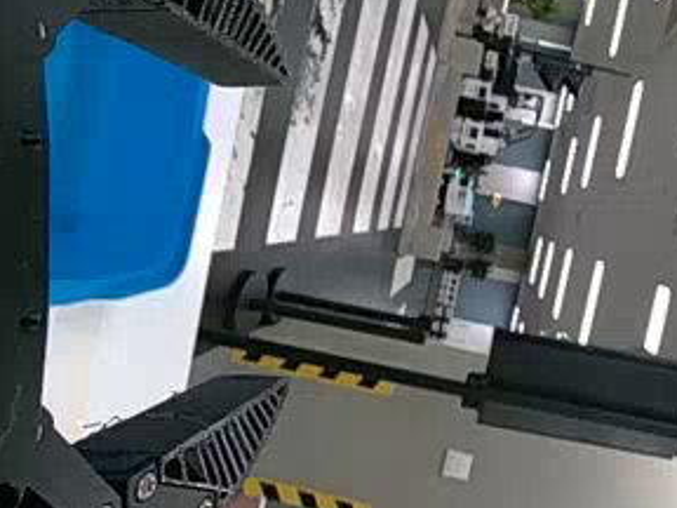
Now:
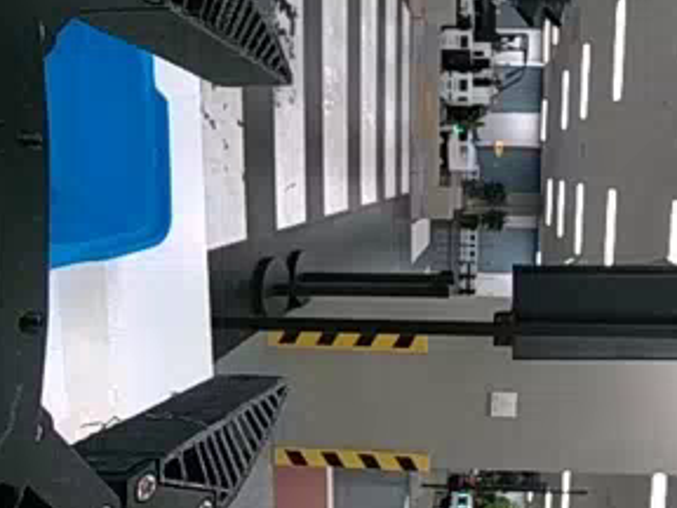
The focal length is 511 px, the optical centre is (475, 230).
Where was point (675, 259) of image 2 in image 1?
[652, 347]
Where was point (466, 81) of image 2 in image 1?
[477, 129]
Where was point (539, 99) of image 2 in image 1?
[543, 160]
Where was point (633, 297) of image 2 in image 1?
[608, 383]
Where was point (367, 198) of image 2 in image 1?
[360, 227]
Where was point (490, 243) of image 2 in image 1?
[470, 290]
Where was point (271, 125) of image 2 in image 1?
[282, 142]
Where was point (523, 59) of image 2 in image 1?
[535, 119]
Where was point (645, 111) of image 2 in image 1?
[645, 193]
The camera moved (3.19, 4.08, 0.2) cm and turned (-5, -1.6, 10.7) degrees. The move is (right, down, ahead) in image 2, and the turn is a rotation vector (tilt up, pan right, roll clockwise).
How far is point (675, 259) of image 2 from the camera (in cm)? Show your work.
In image 1: (652, 347)
Lens distortion: small
With the camera's turn undone = (652, 347) rotated by (5, 1.6, -10.7) degrees = (680, 266)
Parallax in y = 266 - 259 = 7 px, too small to triangulate
Estimated depth ≈ 440.7 cm
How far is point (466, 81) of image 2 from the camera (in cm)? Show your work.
In image 1: (477, 129)
Lens distortion: small
With the camera's turn undone = (477, 129) rotated by (5, 1.6, -10.7) degrees = (468, 82)
Parallax in x = 468 - 466 = 2 px, too small to triangulate
Estimated depth ≈ 929.1 cm
